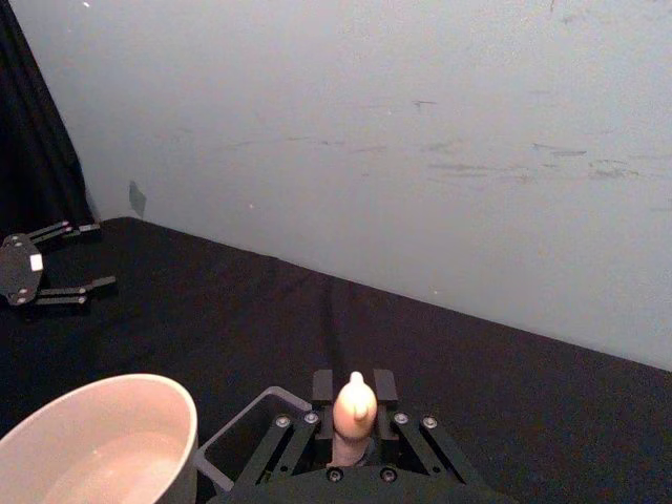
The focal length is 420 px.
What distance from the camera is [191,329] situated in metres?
0.472

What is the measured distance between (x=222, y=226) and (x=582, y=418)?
1.766 feet

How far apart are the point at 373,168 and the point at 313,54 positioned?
134 mm

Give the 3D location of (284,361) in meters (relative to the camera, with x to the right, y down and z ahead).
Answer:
(-0.049, 0.108, 0.408)

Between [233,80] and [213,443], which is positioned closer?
[213,443]

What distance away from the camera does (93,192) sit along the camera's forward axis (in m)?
0.911

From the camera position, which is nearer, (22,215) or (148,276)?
(148,276)

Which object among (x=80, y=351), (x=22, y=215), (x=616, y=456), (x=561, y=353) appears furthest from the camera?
(x=22, y=215)

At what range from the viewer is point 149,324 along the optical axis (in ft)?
1.600

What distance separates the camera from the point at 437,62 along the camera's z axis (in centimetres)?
36.0

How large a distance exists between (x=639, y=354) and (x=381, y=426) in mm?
342

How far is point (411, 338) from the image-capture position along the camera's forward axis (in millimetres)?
418

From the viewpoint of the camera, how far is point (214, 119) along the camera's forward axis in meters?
0.567

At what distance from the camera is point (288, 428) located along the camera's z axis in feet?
0.423

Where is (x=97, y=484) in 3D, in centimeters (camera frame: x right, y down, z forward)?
(-16.8, 16.5, 29.1)

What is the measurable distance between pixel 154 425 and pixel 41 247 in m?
0.204

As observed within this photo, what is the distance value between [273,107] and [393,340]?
0.996 feet

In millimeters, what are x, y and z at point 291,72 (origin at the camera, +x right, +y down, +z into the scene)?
(-47, -199, 458)

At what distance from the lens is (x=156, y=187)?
0.738 metres

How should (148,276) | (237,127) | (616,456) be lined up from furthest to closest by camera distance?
(148,276) → (237,127) → (616,456)

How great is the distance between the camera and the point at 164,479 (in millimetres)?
294

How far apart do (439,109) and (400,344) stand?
0.227 m

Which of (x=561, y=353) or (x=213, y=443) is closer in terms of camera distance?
(x=213, y=443)
